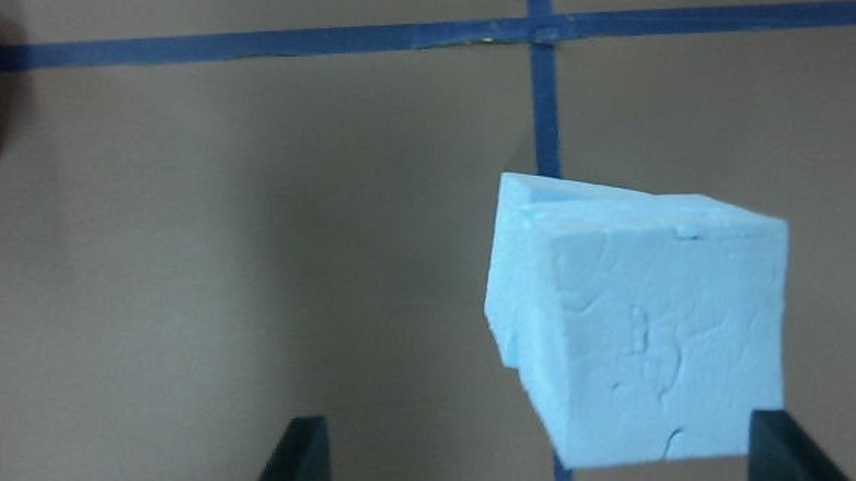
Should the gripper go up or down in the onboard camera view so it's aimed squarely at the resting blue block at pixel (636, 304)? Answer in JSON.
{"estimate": "up"}
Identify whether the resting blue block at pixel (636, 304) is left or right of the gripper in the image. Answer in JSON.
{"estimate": "right"}
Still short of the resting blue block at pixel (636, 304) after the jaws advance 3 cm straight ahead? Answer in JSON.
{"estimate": false}
